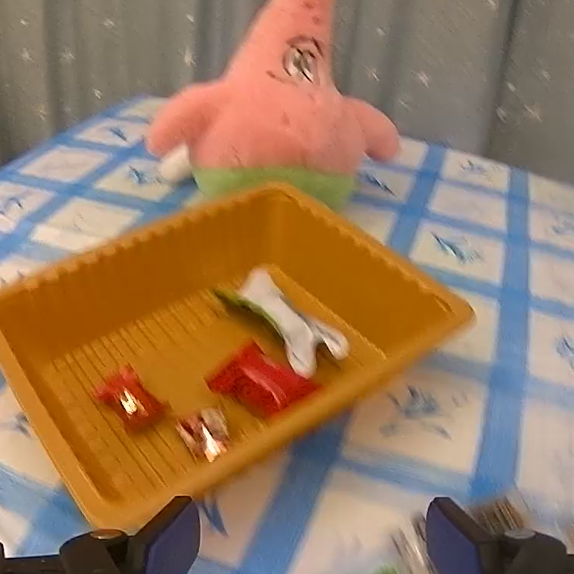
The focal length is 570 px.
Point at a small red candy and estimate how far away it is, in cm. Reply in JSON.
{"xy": [266, 386], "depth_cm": 35.2}
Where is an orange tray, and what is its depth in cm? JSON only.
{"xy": [134, 299], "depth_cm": 41.4}
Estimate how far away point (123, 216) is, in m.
0.54
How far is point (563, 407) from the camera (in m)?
0.40
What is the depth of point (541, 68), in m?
0.69
